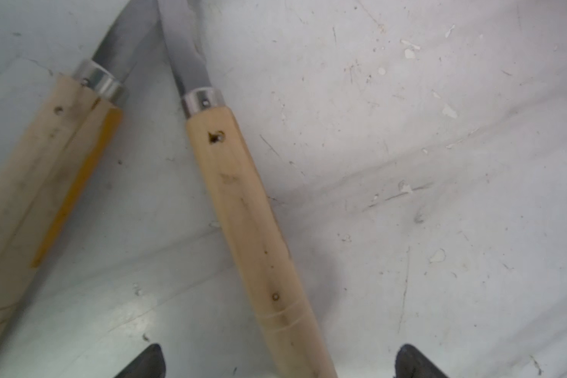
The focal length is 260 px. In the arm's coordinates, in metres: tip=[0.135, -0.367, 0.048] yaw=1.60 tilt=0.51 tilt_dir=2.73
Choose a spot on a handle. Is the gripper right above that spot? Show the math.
Handle: at (279, 301)
Spot straight below the gripper: (281, 350)
Error right in the image ≈ 0.000 m
Error up in the image ≈ 0.018 m
Image right, in the arm's axes = (cos(yaw), sin(yaw)) = (cos(1.60), sin(1.60)) = (-0.029, 1.000)
Image up, in the arm's axes = (-sin(yaw), cos(yaw)) = (-1.000, -0.029)
Move = error right * image right + error up * image up = 0.000 * (-0.029, 1.000) + 0.018 * (-1.000, -0.029) = (-0.018, -0.001) m
Goal = tip + move = (0.135, -0.367) + (-0.018, -0.001) = (0.117, -0.368) m
Distance to move = sqrt((-0.018)^2 + (-0.001)^2) = 0.018 m
Lined up (within 0.02 m)? 0.018 < 0.02, so yes
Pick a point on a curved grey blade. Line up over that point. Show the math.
Curved grey blade: at (131, 38)
Spot straight below the gripper: (281, 350)
Error right in the image ≈ -0.056 m
Error up in the image ≈ 0.116 m
Image right, in the arm's axes = (cos(yaw), sin(yaw)) = (cos(1.60), sin(1.60)) = (-0.029, 1.000)
Image up, in the arm's axes = (-sin(yaw), cos(yaw)) = (-1.000, -0.029)
Move = error right * image right + error up * image up = -0.056 * (-0.029, 1.000) + 0.116 * (-1.000, -0.029) = (-0.114, -0.059) m
Goal = tip + move = (0.135, -0.367) + (-0.114, -0.059) = (0.021, -0.426) m
Distance to move = sqrt((-0.114)^2 + (-0.059)^2) = 0.128 m
Lined up before the move (within 0.02 m)? 0.128 >= 0.02, so no
